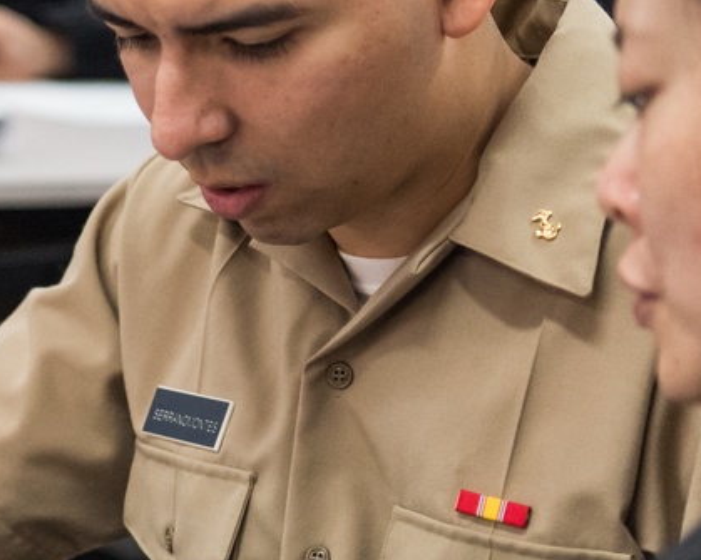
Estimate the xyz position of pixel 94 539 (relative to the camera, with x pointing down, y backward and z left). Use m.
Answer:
(0.18, -1.33, 0.18)

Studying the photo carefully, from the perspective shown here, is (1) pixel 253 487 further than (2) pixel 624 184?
Yes

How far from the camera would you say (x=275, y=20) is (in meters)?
1.05

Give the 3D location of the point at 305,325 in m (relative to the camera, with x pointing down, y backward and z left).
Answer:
(0.03, -1.20, 0.03)

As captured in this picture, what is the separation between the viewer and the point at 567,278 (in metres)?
1.12

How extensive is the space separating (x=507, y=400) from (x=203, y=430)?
0.69 feet

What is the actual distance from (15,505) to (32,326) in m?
0.12

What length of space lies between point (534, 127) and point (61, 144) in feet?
4.10

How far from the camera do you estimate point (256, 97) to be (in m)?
1.07

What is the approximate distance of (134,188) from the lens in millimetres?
1304

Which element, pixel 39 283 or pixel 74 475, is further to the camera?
pixel 39 283

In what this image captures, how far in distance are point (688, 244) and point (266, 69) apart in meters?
0.35

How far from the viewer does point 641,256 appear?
2.65ft

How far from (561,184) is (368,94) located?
5.4 inches

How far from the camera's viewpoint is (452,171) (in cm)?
118

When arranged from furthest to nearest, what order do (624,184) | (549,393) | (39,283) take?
1. (39,283)
2. (549,393)
3. (624,184)

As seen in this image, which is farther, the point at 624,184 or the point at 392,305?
the point at 392,305

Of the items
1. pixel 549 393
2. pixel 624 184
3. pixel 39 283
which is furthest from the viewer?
pixel 39 283

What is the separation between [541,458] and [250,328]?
0.22m

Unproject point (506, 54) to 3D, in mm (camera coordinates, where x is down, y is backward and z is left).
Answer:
(-139, -1209, -96)

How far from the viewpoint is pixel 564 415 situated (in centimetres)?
111

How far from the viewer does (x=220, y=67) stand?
1.07 metres

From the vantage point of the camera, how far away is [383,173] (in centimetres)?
113
